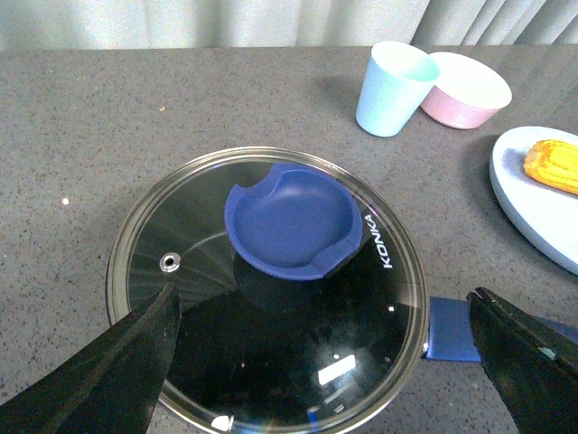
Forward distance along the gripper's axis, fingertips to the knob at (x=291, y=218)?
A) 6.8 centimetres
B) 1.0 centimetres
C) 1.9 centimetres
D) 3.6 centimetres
A
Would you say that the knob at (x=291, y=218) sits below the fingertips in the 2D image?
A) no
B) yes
A
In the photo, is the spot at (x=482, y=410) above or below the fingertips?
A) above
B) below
B
